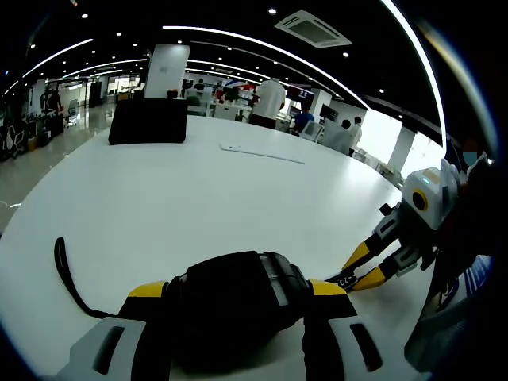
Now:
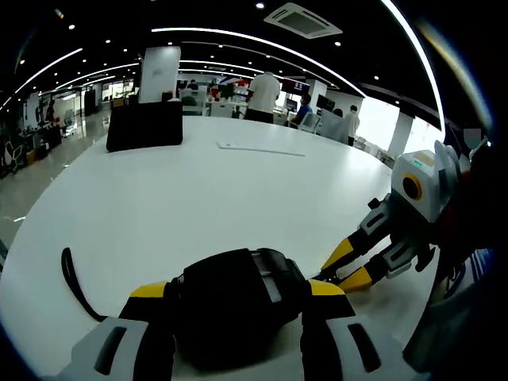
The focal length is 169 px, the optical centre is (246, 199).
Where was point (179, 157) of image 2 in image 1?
[182, 155]
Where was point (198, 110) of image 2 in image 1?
[202, 111]
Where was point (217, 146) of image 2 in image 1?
[219, 147]
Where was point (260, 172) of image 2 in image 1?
[262, 177]
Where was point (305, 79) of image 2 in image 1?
[311, 88]
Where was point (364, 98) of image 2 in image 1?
[368, 110]
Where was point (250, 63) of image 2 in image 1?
[257, 67]
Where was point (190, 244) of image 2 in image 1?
[188, 243]
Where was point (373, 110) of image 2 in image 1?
[376, 123]
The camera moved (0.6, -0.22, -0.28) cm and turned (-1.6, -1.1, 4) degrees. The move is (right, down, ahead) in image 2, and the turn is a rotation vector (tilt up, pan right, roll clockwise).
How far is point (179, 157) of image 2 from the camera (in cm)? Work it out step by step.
In image 1: (182, 155)
Lens distortion: small
Without the rotation = (182, 155) rotated by (1.6, 1.1, -4) degrees = (182, 155)
Disparity in x = 182 - 179 = 3 px, too small to triangulate
Depth ≈ 33.5 cm
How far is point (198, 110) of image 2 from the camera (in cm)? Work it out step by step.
In image 1: (202, 111)
Lens distortion: too large to triangulate
Depth ≈ 250.1 cm
